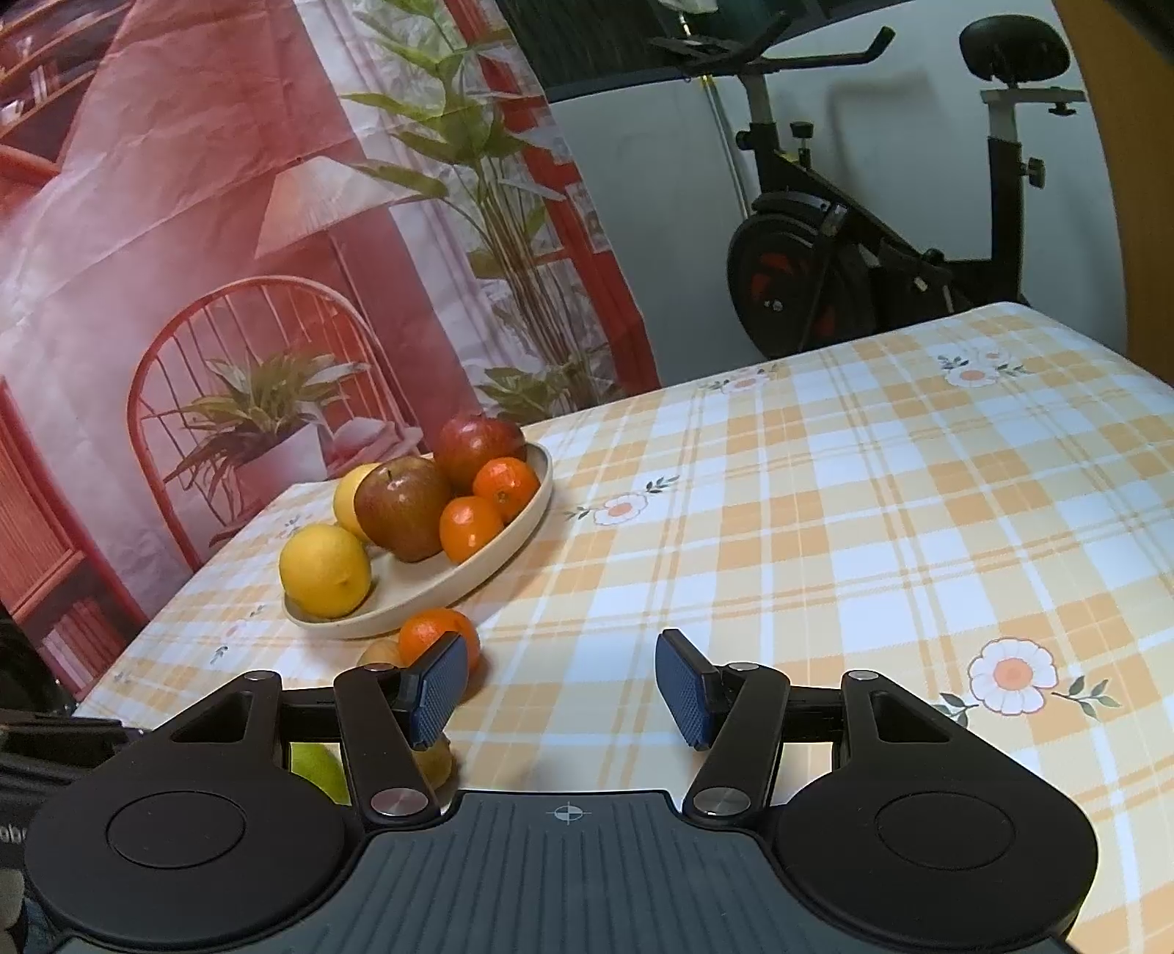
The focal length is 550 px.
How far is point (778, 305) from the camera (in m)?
1.23
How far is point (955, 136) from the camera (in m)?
0.73
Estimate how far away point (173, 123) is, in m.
0.50
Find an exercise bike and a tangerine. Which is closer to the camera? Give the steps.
Exercise bike: pixel (817, 273), depth ≈ 104.0 cm
Tangerine: pixel (470, 521), depth ≈ 29.1 cm
Depths: 29.1 < 104.0
Answer: tangerine
